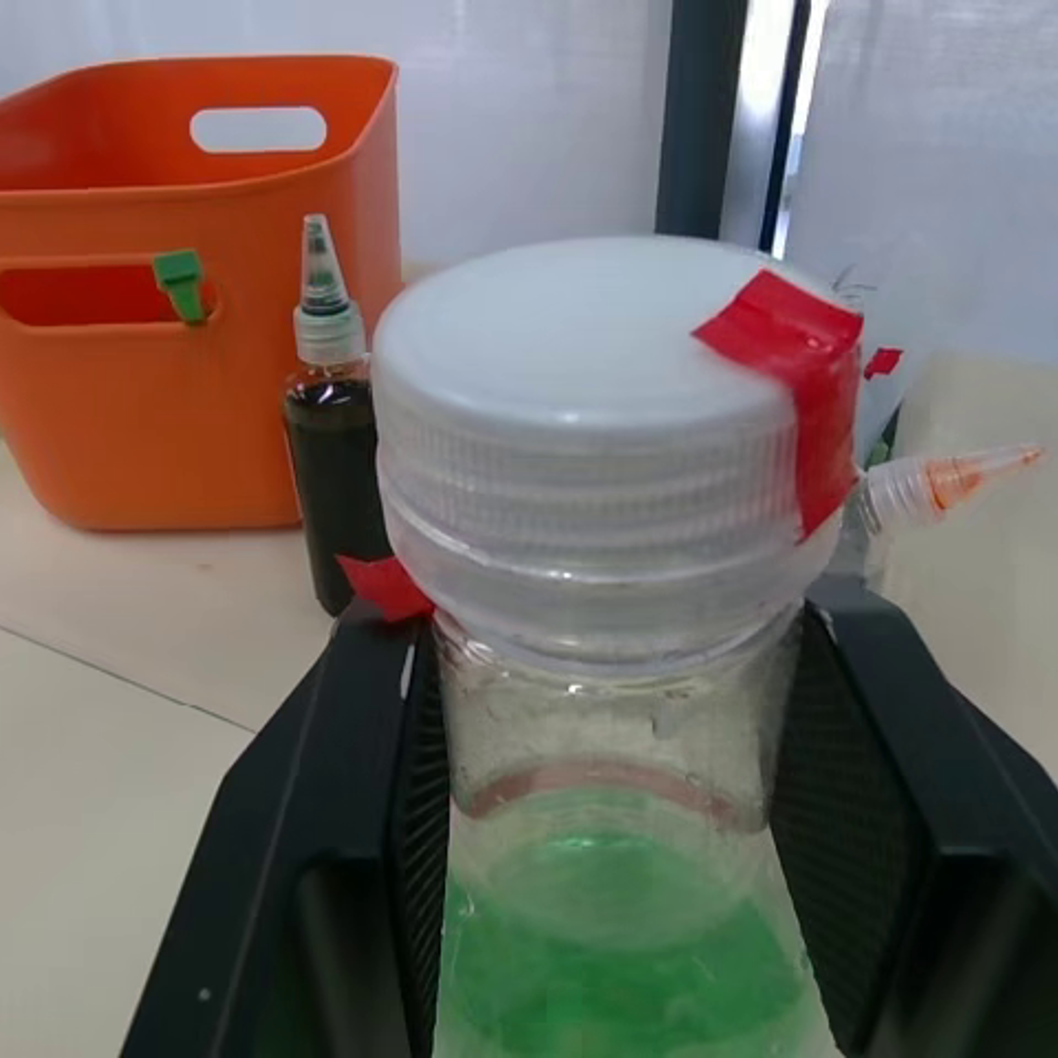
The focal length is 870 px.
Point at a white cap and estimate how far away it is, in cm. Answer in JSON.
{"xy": [587, 474], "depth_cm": 5.7}
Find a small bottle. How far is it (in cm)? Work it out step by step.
Pixel: (915, 490)
Edges: (901, 458), (942, 518)
Size in pixels = √((942 − 901)² + (518 − 458)²) = 73 px
Real size ≈ 2.1 cm
Depth = focal length × real size ÷ size in pixels = 870 × 2.1 ÷ 73 = 25.0 cm
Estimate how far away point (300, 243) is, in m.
0.30
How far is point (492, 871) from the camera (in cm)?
9.0
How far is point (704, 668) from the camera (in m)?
0.07
